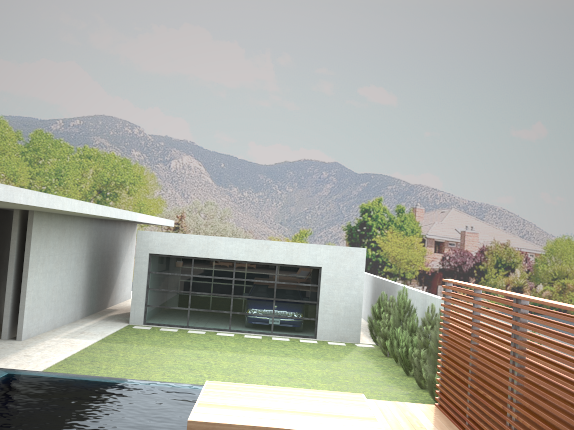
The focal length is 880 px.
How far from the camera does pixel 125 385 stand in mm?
11900

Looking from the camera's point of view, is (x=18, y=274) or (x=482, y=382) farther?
(x=18, y=274)

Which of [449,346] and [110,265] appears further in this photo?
[110,265]

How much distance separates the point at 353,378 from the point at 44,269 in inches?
320

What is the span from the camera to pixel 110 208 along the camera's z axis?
21.6 meters

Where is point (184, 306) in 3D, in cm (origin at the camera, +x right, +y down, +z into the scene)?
(-305, 271, 2625)

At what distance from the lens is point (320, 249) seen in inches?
1032

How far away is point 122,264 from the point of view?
108 ft

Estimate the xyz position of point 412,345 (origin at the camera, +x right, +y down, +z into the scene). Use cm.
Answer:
(276, 287, 1981)

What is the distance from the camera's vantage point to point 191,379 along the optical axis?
16.7 metres

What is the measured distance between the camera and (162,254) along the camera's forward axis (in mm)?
26244

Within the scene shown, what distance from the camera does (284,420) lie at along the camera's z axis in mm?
9244

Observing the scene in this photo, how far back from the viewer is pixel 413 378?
19524 millimetres

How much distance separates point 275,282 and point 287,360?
5.68m

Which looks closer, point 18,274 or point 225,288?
point 18,274

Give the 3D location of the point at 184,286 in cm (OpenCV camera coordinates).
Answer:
(-305, 212, 2625)

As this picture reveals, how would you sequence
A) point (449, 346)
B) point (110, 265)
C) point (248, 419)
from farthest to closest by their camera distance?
point (110, 265)
point (449, 346)
point (248, 419)

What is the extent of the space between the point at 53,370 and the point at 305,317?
36.4 ft

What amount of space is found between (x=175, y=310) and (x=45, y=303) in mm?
5133

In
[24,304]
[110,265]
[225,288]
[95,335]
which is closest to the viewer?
[24,304]

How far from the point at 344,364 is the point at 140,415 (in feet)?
37.2

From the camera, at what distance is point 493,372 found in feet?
31.2

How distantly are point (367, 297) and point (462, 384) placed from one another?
2345 cm
